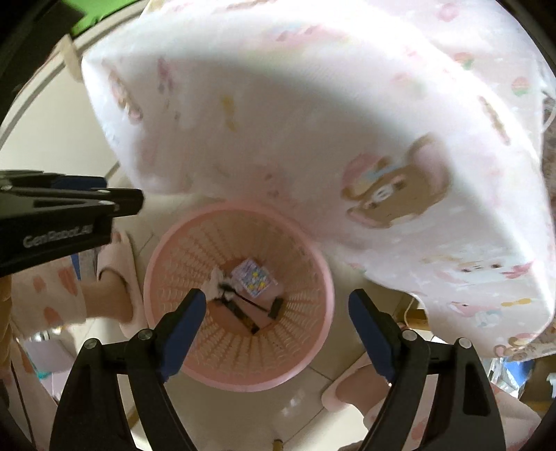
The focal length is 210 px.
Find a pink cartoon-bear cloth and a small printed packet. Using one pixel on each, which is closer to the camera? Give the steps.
Pink cartoon-bear cloth: pixel (389, 126), depth ≈ 7.0 cm
Small printed packet: pixel (253, 278), depth ≈ 44.7 cm
Compare the depths: 7.0 < 44.7
Closer: pink cartoon-bear cloth
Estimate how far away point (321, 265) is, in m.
0.256
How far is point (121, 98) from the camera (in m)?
0.158
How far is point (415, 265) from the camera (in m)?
0.155
